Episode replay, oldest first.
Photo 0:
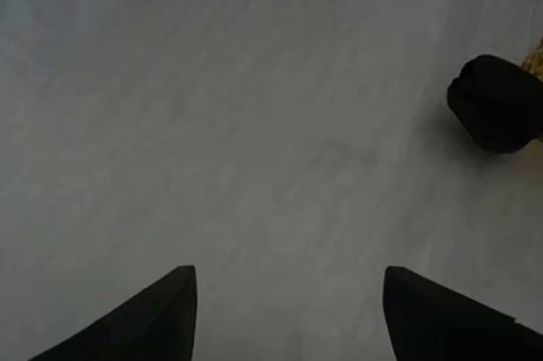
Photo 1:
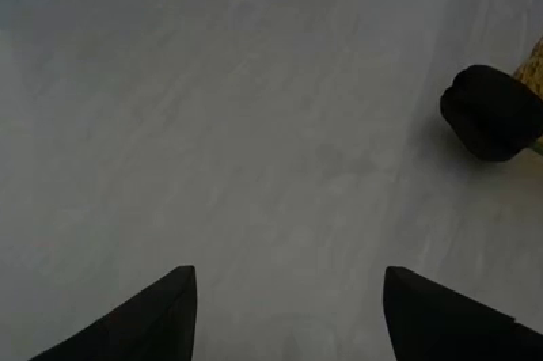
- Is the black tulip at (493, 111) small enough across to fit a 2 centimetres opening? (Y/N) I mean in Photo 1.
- N.
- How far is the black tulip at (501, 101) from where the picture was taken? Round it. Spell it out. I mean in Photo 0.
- Eighteen centimetres.
